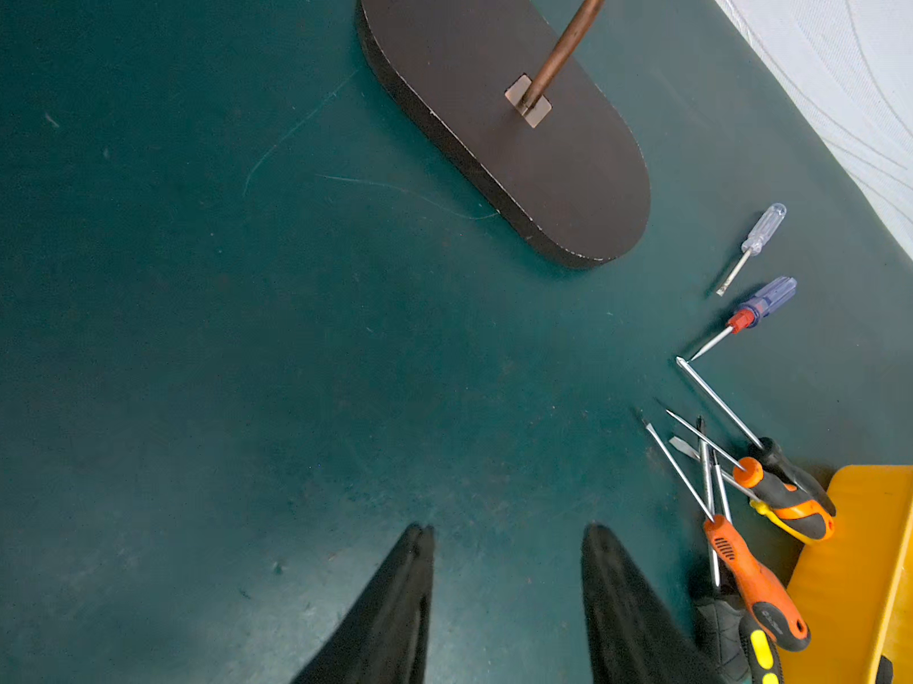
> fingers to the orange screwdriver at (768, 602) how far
That's about 22.5 cm.
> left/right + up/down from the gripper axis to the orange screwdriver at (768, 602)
Shift 15.3 cm to the right and 14.8 cm down.
